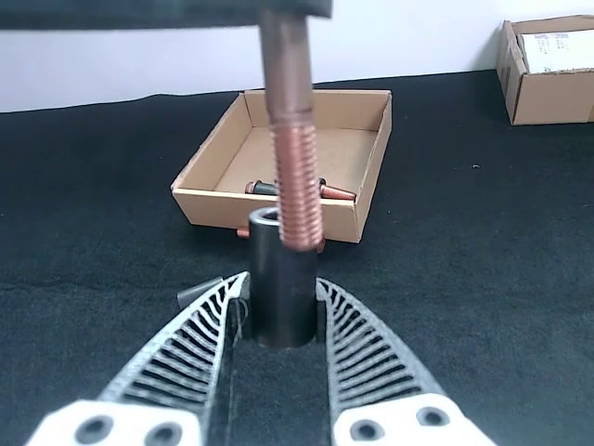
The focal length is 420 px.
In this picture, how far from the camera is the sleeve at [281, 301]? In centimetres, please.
Approx. 11.9 cm
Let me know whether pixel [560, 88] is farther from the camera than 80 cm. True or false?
False
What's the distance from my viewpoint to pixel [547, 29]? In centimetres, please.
Approx. 39.2 cm
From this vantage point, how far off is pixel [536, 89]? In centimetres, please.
Approx. 34.1 cm
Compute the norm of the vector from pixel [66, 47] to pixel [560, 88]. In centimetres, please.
Approx. 57.4 cm
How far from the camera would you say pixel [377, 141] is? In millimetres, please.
Approx. 354 mm
